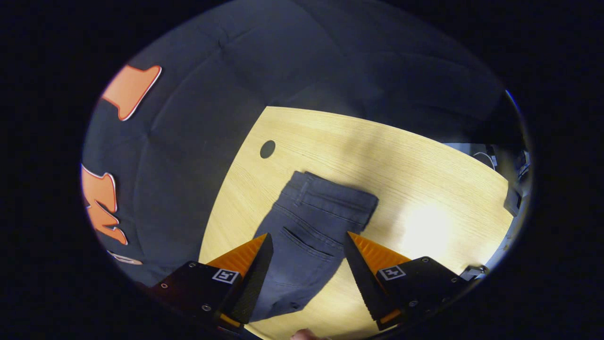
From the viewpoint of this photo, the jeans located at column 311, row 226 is 26.1 cm away.
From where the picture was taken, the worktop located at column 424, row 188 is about 18.4 cm away.
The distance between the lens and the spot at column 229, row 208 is 42.8 cm.
